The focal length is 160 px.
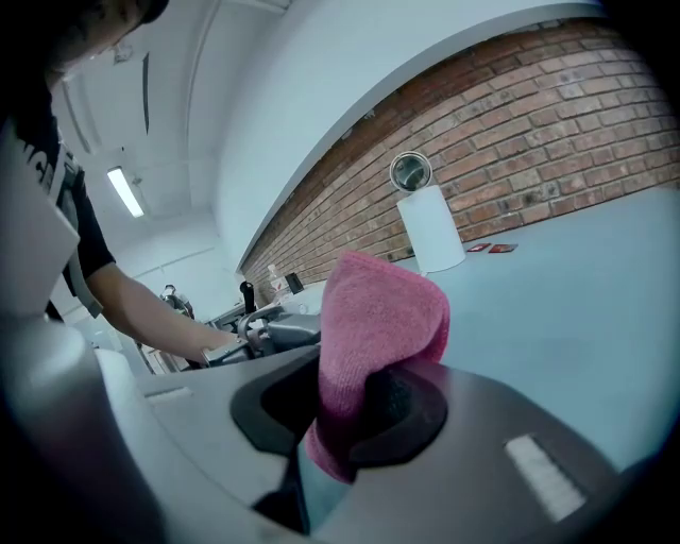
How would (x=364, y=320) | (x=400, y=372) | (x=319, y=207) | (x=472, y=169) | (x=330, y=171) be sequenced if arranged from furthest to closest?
(x=319, y=207), (x=330, y=171), (x=472, y=169), (x=364, y=320), (x=400, y=372)

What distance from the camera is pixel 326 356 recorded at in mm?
79

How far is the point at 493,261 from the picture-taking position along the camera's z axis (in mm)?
282

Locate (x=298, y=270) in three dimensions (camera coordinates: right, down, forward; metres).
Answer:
(-0.403, 0.029, 1.398)

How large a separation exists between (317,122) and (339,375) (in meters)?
0.909

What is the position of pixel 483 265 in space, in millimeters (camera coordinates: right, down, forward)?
(316, -5, 295)

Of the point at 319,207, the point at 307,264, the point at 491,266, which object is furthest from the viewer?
the point at 307,264

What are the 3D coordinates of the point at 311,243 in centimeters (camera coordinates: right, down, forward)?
(-22.7, -16.8, 113.8)

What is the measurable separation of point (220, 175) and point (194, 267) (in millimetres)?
1854

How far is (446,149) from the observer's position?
1.461 feet

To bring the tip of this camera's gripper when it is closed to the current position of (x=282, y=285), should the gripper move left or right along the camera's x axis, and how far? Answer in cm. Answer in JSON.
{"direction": "left", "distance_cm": 26.6}

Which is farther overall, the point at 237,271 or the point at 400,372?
the point at 237,271

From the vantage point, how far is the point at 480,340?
0.138 metres

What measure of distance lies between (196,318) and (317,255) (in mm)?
2906

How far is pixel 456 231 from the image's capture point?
0.380 m

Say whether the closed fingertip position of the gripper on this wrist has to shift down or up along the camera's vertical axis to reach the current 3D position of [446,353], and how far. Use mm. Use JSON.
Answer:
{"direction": "down", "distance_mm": 44}

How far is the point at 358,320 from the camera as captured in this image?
0.281 feet

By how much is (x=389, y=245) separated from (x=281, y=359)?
0.733 m

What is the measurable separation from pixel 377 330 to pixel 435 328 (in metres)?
0.034

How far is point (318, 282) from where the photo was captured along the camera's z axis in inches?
47.99

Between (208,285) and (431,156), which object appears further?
(208,285)

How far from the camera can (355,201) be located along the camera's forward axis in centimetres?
78.5

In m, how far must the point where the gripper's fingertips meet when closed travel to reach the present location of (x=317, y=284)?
1.045

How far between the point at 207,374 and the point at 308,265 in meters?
1.231

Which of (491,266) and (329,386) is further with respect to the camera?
(491,266)

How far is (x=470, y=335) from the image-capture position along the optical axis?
0.154 m

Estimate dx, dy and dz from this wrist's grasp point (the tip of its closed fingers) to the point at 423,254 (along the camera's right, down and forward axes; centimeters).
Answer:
(22.7, -8.8, 31.0)
